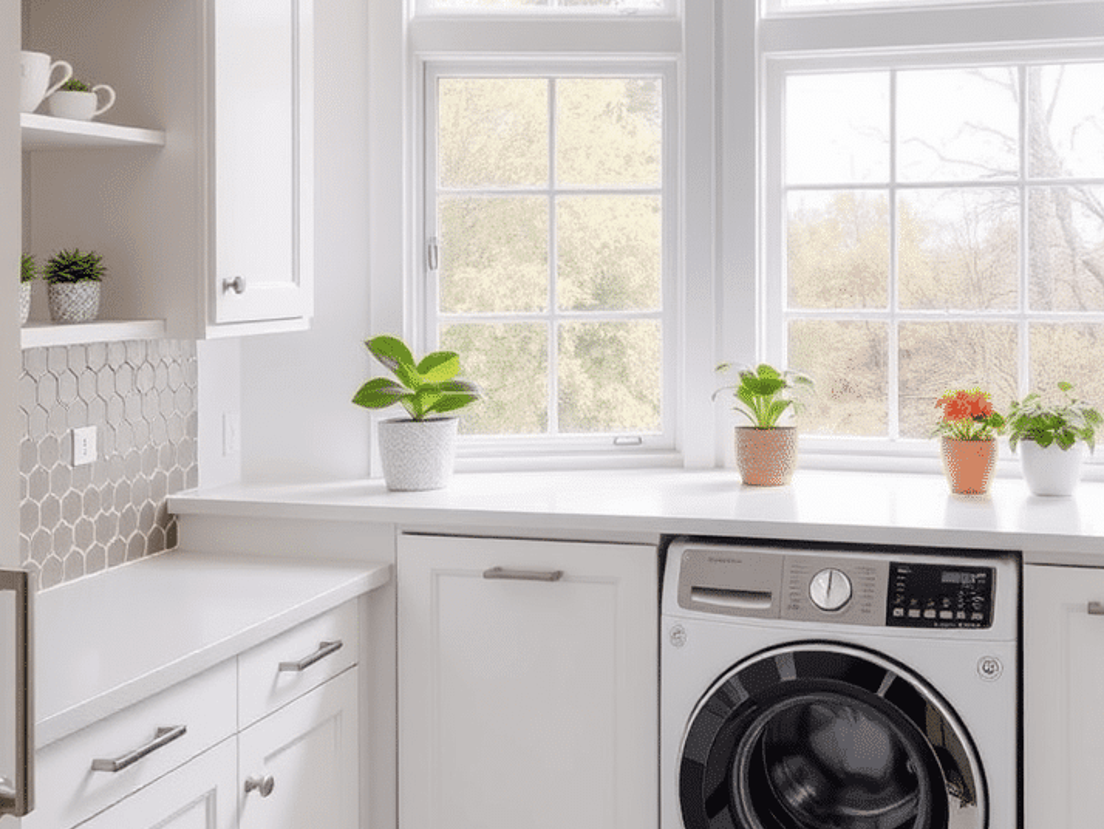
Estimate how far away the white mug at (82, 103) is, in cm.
241.2
